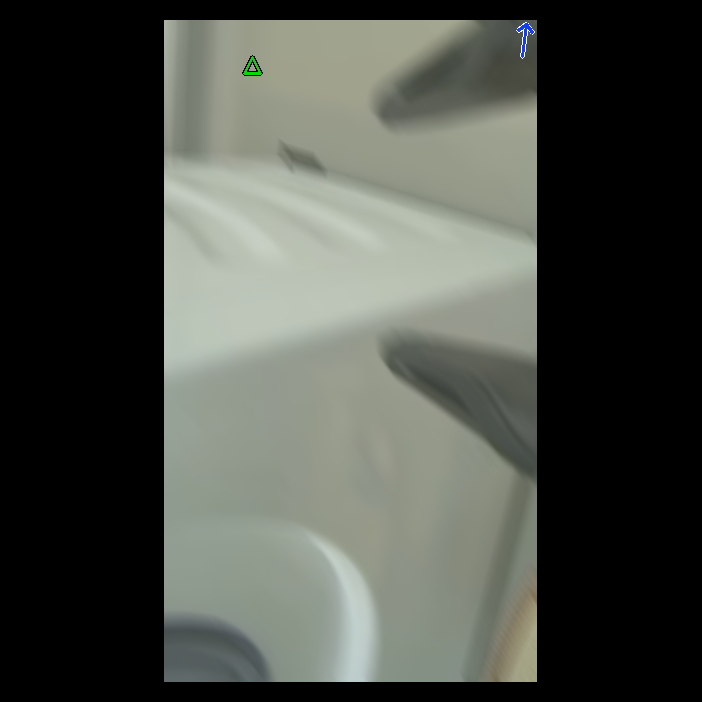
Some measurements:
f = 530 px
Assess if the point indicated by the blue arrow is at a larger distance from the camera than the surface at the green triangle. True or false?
False.

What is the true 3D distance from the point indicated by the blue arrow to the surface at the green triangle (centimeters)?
Approx. 77.0 centimeters.

